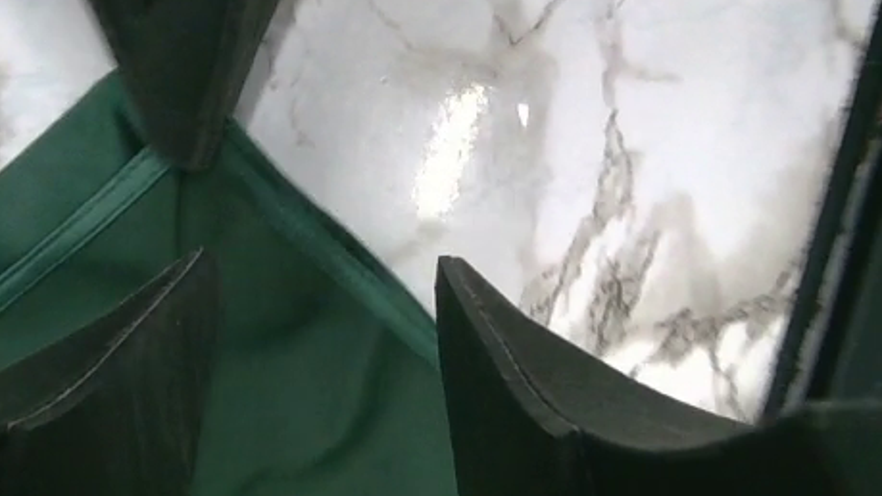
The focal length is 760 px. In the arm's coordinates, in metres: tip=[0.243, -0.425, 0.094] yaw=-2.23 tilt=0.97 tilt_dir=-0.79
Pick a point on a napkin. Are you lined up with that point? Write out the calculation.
Napkin: at (291, 481)
Going straight down, the gripper lands at: (283, 264)
Gap right in the picture ≈ 0.004 m
Gap up in the picture ≈ -0.062 m
Picture right, in the arm's axes = (cos(yaw), sin(yaw)) = (cos(-2.23), sin(-2.23)) = (-0.612, -0.790)
Picture up, in the arm's axes = (-sin(yaw), cos(yaw)) = (0.790, -0.612)
Move = gap right × picture right + gap up × picture up = 0.004 × (-0.612, -0.790) + (-0.062) × (0.790, -0.612) = (-0.051, 0.035) m
New position = tip + move = (0.243, -0.425) + (-0.051, 0.035) = (0.192, -0.390) m
Distance to move = √((-0.051)² + 0.035²) = 0.062 m
Lined up (within 0.02 m)? 0.062 ≥ 0.02, so no
